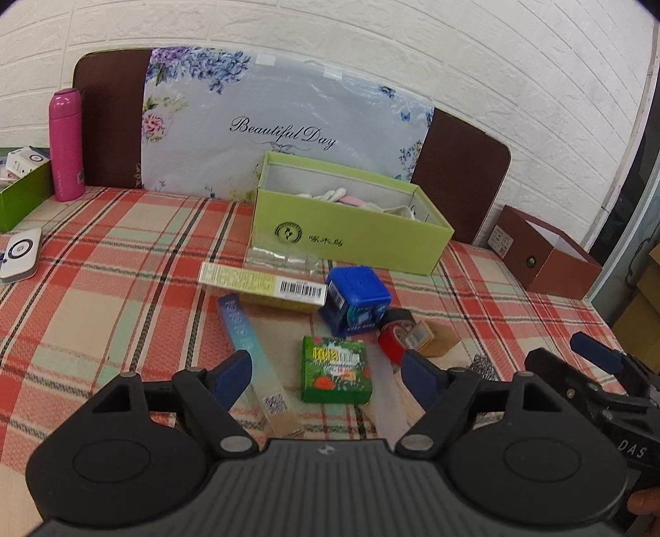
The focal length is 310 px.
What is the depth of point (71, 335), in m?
0.217
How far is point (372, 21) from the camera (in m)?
0.360
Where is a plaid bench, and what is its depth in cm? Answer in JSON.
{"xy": [103, 281], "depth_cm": 27.9}
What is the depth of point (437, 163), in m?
0.511
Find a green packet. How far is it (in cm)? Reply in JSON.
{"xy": [336, 369], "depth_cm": 26.4}
